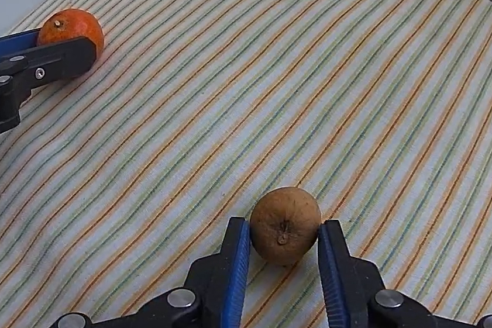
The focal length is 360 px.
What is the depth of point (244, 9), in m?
0.19
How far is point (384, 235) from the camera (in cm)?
13.0
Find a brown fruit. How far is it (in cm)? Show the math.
Pixel: (285, 217)
Endpoints: (257, 251), (312, 196)
Apparent span = sqrt((312 - 257)**2 + (251 - 196)**2) = 78 px
Real span ~ 2.7 cm
Depth = focal length * real span / apparent span = 360 * 2.7 / 78 = 12.5 cm
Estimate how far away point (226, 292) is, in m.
0.08
